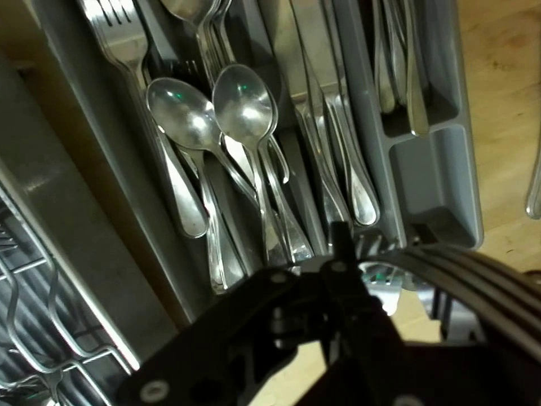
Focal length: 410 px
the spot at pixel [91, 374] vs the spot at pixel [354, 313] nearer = spot at pixel [354, 313]
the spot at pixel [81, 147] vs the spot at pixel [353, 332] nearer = spot at pixel [353, 332]
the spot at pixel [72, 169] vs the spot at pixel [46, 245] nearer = spot at pixel [46, 245]
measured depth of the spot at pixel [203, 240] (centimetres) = 35.4
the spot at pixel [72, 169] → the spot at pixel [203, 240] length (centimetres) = 11.3
